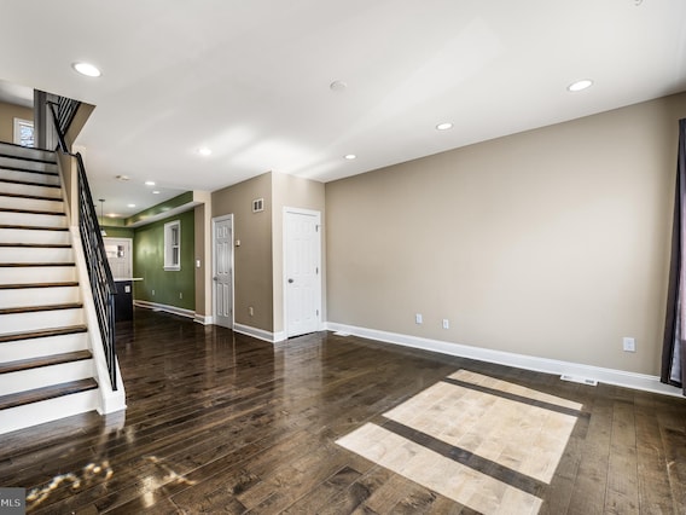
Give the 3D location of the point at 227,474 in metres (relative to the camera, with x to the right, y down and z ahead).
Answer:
(-0.68, 1.26, 1.89)

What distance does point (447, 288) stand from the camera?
4.39 metres

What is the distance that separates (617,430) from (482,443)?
103cm

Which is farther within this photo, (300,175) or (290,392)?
(300,175)

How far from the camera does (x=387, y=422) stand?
2.52 m

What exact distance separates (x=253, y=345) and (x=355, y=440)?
2.93m

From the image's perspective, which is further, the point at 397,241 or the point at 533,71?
the point at 397,241

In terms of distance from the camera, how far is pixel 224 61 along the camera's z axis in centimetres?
228

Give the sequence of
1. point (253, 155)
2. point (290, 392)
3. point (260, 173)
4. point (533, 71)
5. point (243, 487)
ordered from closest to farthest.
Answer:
point (243, 487) → point (533, 71) → point (290, 392) → point (253, 155) → point (260, 173)

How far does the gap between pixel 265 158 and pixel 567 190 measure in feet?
11.7

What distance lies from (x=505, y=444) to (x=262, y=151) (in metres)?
3.85

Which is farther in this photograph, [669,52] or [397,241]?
[397,241]

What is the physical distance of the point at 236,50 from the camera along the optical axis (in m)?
2.17

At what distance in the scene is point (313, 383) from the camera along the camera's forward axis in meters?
3.31

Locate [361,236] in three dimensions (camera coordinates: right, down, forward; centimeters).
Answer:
(29, -35, 540)

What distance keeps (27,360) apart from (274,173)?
3610 mm

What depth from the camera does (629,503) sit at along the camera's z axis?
174 centimetres

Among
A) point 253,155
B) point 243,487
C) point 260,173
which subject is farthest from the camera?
point 260,173

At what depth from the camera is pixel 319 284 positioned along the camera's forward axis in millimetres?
5842

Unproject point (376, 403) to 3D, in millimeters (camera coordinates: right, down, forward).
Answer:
(279, 1257, 2866)

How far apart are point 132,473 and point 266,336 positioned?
10.7ft

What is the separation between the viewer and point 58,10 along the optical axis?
5.77 feet

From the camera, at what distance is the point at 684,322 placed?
2.73 m
